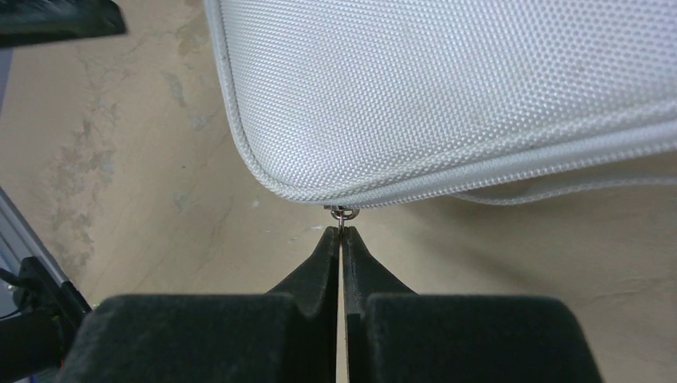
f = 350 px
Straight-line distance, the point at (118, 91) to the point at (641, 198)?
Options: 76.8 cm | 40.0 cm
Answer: 40.0 cm
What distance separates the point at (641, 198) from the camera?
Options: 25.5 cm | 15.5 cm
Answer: 15.5 cm
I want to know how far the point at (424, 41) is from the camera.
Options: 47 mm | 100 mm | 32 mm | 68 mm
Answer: 100 mm
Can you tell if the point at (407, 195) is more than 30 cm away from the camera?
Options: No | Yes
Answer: No
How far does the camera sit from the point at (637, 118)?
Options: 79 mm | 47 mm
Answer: 79 mm
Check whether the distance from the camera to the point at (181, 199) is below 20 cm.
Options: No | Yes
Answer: No
